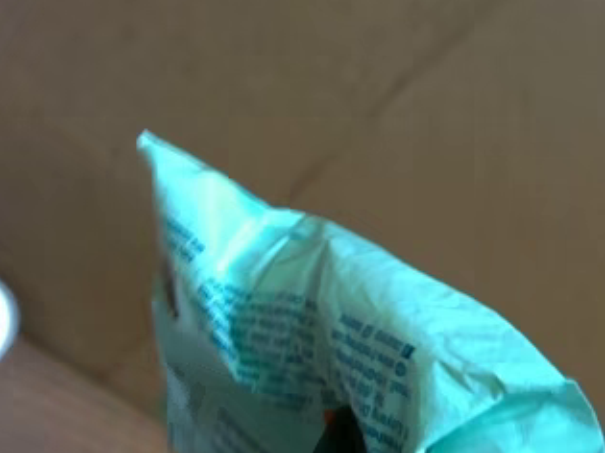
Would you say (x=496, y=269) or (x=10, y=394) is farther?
(x=10, y=394)

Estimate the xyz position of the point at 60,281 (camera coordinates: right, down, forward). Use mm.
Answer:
(-125, 28, 353)

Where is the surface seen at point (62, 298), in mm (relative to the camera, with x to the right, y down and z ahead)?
(-126, 38, 360)

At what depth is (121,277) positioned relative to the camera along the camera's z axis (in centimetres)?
34.3

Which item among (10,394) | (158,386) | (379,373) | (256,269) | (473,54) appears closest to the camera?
(379,373)

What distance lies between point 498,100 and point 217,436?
0.182 metres

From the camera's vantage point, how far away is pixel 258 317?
0.343 feet

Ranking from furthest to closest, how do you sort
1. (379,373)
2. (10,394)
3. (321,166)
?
(10,394) → (321,166) → (379,373)

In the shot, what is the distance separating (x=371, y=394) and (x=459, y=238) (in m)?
0.211

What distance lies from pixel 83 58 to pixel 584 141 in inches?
8.39

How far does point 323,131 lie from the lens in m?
0.270

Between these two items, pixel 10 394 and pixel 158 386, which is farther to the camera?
pixel 158 386

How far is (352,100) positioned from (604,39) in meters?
0.102

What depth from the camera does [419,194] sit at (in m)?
0.275

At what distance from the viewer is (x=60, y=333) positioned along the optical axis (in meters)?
0.374

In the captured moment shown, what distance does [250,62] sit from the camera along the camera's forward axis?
261 mm

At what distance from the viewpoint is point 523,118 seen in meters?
0.244

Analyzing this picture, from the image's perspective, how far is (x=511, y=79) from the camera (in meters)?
0.237

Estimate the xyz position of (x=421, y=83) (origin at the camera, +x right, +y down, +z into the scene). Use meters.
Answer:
(0.049, -0.058, 0.247)

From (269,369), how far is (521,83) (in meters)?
0.181

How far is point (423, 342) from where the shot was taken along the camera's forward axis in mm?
80

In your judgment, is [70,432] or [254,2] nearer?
[254,2]
